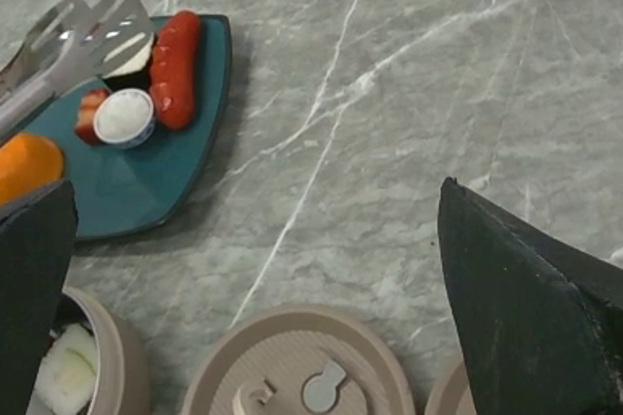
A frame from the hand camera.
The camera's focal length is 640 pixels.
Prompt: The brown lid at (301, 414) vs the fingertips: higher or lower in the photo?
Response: Lower

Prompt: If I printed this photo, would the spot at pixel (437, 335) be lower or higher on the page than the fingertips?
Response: Lower

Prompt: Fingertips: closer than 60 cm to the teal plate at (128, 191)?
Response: Yep

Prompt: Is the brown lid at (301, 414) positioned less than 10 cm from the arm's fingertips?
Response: Nope

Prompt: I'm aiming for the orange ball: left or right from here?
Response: Left

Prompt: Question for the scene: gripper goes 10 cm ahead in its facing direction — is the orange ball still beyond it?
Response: Yep

